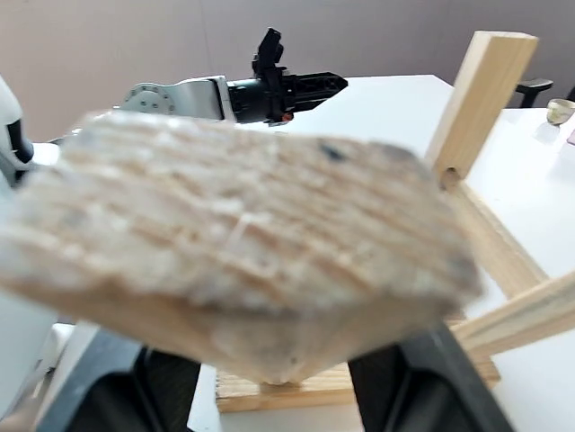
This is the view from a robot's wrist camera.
Taking depth into account, the point at (264,51) and the point at (478,90) are 24 centimeters apart.
When the point at (264,51) and the point at (52,360) are compared by distance to the camera, the closer is the point at (52,360).
The point at (322,86) lies at roughly 37 centimeters from the camera.
Measured from the camera, the point at (551,171) is 47 centimeters away.
The distance from the point at (435,249) to the point at (551,171) is 62 centimeters.
The point at (478,90) has a depth from the camera of 19 centimeters.
As far as I can tell, the point at (435,249) is 5 centimeters from the camera.
From the point at (545,224) to the point at (322,86) it is 36 centimeters.
